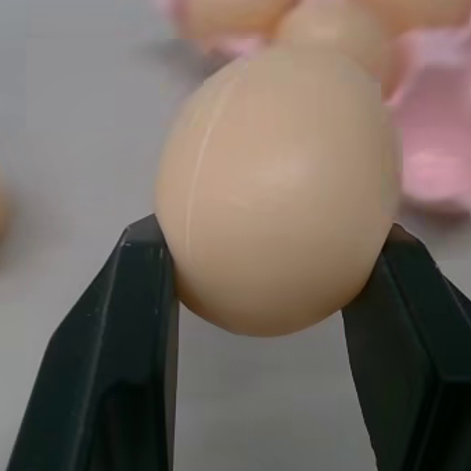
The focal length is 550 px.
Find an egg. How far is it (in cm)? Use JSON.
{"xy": [279, 176], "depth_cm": 7.4}
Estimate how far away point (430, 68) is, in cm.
17.5
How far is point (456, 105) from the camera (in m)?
0.180
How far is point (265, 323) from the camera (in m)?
0.079
